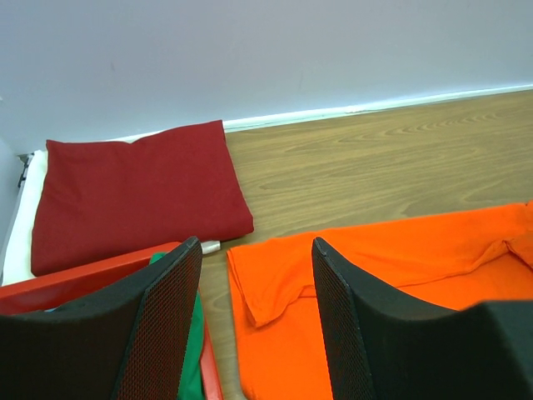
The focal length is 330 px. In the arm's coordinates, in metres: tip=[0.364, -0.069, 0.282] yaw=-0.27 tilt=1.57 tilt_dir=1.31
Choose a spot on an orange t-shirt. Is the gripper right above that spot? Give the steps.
Orange t-shirt: pixel (455, 260)
Spot straight below the gripper: (261, 375)
Offset right in the image ≈ 0.258 m
Offset up in the image ≈ 0.139 m
Image right, in the arm's axes = (cos(yaw), sin(yaw)) = (cos(-0.27), sin(-0.27)) = (0.964, -0.267)
Image up, in the arm's axes = (-sin(yaw), cos(yaw)) = (0.267, 0.964)
Move = offset right * image right + offset up * image up = 0.258 * (0.964, -0.267) + 0.139 * (0.267, 0.964) = (0.286, 0.065) m
Goal = tip + move = (0.364, -0.069) + (0.286, 0.065) = (0.650, -0.004) m
Length of the move = sqrt(0.286^2 + 0.065^2) = 0.293 m
Lined up (within 0.02 m)? 0.293 >= 0.02, so no
